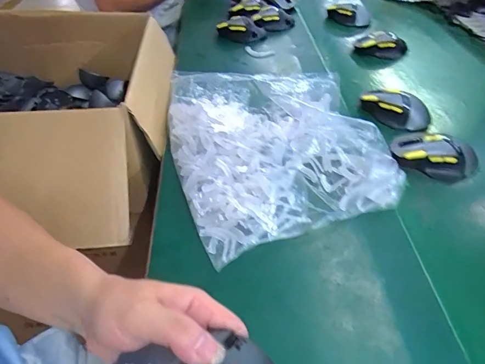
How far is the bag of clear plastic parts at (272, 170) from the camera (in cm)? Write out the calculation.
Edges: (176, 170), (403, 172)
Real size ~ 32.7 cm
Apparent size = sqrt((403 - 176)**2 + (172 - 170)**2) = 227 px
Focal length ~ 370 px
Distance from the camera = focal length * real size / apparent size = 370 * 32.7 / 227 = 53.3 cm
